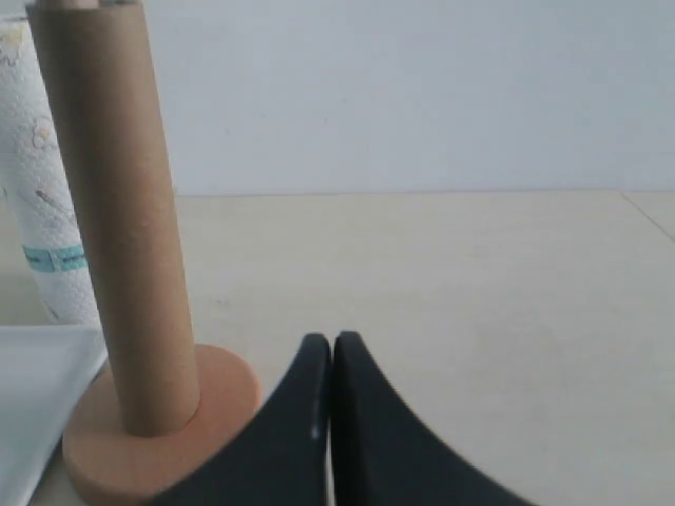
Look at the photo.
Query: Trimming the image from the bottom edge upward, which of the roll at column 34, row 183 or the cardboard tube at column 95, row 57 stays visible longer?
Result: the cardboard tube
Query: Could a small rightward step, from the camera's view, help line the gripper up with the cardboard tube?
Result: no
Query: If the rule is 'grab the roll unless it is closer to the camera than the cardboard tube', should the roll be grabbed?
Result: yes
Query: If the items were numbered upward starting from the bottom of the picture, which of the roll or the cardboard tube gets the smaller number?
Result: the roll
